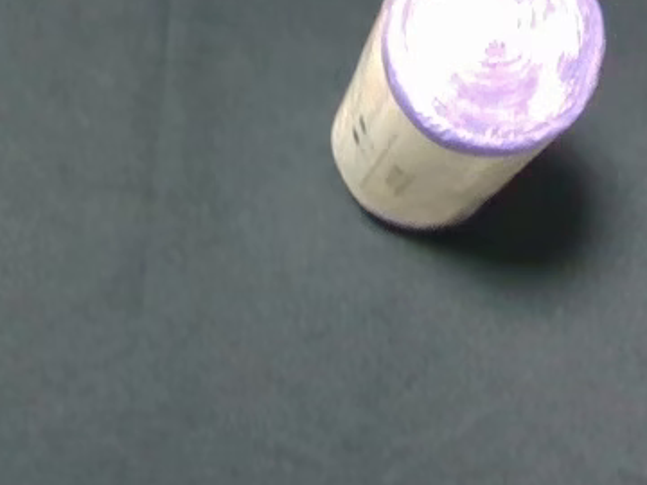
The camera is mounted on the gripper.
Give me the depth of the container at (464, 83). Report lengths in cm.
Maybe 30.2 centimetres.
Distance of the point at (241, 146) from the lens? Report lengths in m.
It's about 0.407 metres away.
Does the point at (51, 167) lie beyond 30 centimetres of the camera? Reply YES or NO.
YES
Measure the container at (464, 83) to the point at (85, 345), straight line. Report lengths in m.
Approximately 0.170 metres.
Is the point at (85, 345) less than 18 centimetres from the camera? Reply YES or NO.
NO
